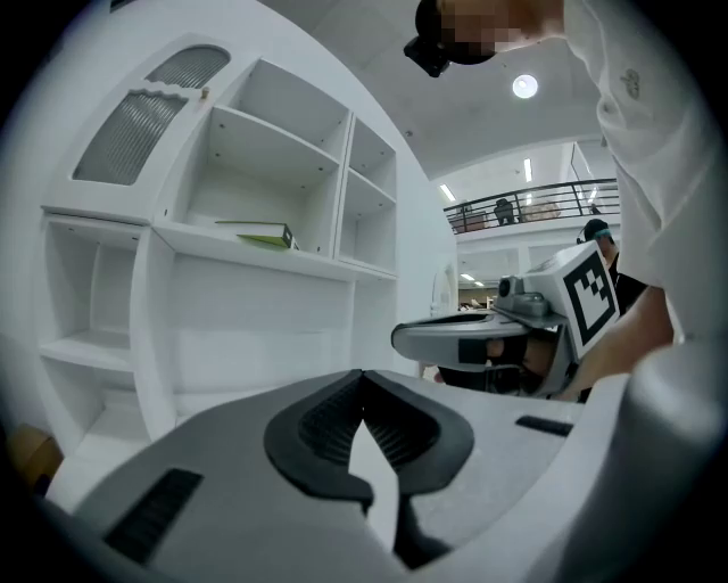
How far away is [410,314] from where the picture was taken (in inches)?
43.71

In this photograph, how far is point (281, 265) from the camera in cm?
50.5

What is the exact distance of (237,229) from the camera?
0.282 meters

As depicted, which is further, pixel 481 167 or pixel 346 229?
pixel 481 167

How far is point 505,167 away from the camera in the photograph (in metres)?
2.621

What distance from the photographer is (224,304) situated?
0.447 metres

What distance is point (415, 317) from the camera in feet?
3.847

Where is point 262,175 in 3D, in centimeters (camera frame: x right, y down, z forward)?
(-35.2, -39.7, 48.0)

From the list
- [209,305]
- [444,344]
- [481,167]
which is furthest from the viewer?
[481,167]

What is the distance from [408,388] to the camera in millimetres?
79

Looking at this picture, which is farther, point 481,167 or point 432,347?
point 481,167

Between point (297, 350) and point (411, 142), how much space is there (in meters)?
4.771

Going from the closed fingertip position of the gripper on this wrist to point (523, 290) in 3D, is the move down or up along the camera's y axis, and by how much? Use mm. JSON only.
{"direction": "up", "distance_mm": 53}

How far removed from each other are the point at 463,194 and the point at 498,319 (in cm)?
506.4

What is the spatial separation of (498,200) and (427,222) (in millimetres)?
2988

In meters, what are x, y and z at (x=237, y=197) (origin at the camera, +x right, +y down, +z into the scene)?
(-0.420, -0.308, 0.453)

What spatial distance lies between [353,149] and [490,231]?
3.216m

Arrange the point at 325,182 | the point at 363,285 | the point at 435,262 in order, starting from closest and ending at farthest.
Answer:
the point at 325,182
the point at 363,285
the point at 435,262

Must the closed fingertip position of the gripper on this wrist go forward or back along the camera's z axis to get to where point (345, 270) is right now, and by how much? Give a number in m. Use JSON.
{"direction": "forward", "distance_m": 0.413}

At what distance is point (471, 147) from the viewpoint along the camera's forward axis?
262.0cm

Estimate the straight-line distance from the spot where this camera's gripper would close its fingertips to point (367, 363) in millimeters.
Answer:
644

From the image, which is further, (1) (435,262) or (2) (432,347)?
(1) (435,262)

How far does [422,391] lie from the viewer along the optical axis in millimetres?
75

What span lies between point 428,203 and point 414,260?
0.712 metres

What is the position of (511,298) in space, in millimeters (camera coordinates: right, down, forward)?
(136, 8, 130)

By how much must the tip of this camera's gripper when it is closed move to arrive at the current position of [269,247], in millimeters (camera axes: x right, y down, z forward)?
(-209, -144, 223)

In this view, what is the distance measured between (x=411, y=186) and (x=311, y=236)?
1118 mm
